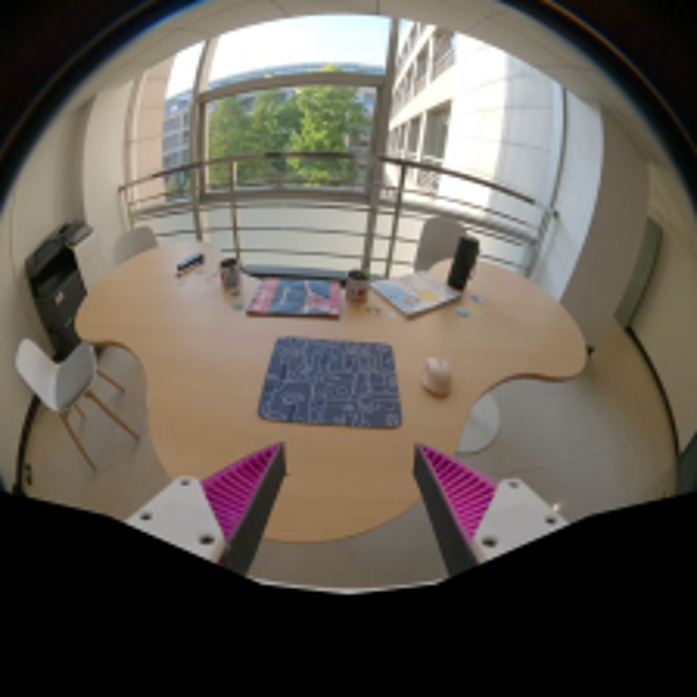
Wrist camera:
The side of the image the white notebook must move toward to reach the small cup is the left.
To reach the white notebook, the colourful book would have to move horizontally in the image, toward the right.
